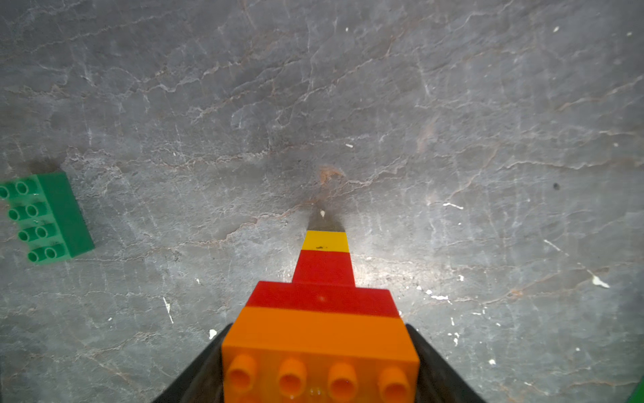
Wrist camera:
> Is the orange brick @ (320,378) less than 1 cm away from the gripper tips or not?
No.
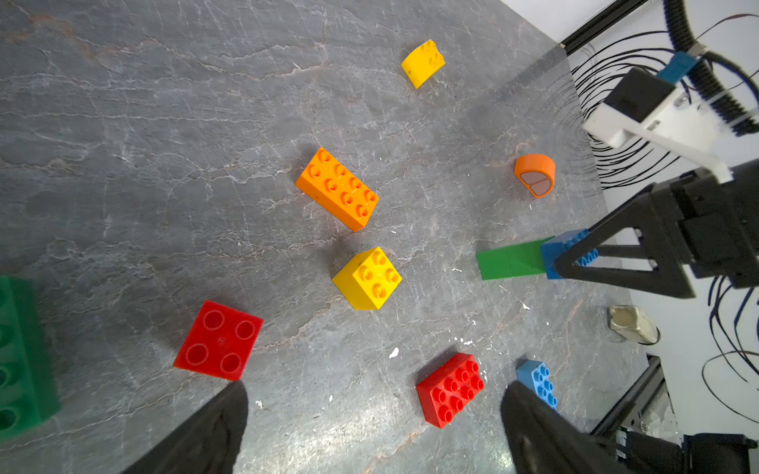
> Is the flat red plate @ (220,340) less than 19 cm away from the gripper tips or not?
Yes.
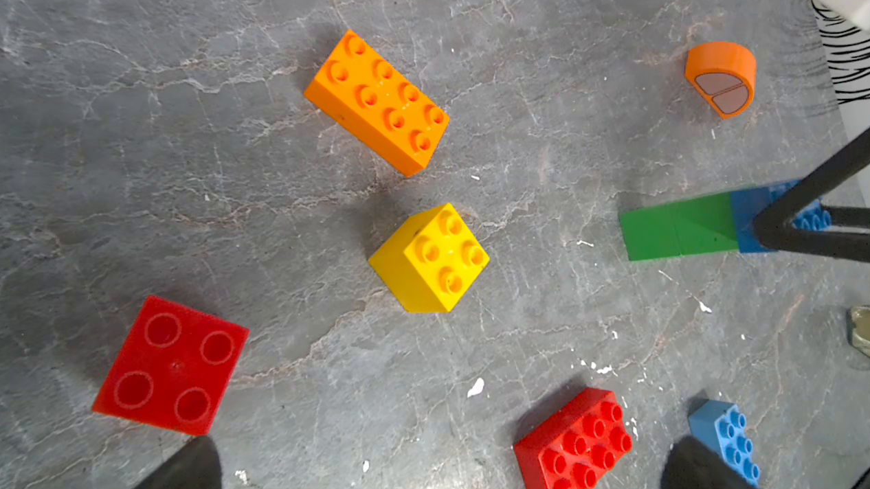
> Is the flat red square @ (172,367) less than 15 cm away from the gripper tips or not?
Yes.
